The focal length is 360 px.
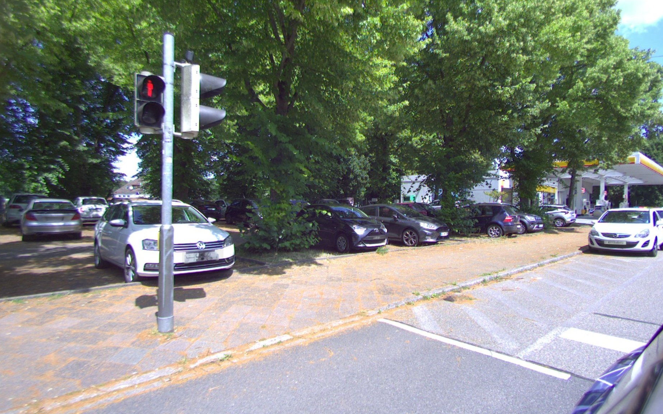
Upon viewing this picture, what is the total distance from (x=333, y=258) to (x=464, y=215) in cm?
810

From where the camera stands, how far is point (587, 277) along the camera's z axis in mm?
7669

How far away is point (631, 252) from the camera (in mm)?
11727

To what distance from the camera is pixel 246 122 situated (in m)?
8.62

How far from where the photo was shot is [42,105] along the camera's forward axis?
1357 centimetres

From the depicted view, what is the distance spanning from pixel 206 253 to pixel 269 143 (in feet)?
11.5

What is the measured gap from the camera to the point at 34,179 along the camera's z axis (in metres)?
23.0

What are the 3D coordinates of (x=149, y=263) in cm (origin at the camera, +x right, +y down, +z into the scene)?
(-295, 89, 571)

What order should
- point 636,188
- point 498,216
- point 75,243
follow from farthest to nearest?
point 636,188
point 498,216
point 75,243

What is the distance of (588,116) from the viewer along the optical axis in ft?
55.0

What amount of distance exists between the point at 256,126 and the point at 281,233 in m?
2.46

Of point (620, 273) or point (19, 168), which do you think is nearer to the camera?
point (620, 273)

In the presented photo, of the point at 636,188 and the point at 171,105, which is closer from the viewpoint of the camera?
the point at 171,105

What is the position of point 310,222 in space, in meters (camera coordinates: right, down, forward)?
(-0.51, 0.35, 8.60)

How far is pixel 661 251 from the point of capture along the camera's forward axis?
11.7 meters

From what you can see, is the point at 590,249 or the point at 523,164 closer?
the point at 590,249

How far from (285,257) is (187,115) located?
14.8 feet

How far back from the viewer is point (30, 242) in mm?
11886

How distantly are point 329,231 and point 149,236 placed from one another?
5.91 metres

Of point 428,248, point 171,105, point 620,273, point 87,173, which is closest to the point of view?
point 171,105

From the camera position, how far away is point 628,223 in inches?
457

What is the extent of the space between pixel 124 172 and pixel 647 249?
3477cm

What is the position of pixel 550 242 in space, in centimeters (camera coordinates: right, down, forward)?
(829, 130, 1371)
